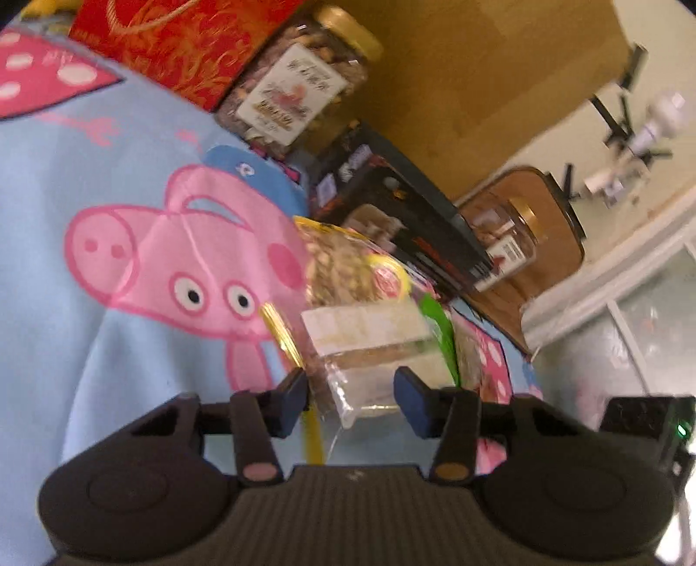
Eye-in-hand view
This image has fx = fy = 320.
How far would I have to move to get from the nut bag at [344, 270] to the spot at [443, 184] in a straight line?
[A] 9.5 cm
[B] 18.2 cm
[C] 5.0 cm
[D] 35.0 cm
D
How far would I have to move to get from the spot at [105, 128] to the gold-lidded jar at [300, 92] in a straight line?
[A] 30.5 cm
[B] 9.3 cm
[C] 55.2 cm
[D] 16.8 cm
D
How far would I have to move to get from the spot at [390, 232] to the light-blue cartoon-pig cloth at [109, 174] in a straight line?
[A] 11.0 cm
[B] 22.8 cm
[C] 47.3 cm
B
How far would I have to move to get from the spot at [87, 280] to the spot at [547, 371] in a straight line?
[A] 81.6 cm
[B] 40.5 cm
A
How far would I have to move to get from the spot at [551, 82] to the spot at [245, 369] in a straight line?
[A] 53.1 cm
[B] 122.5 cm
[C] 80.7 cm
A
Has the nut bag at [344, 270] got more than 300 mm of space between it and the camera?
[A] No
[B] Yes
A
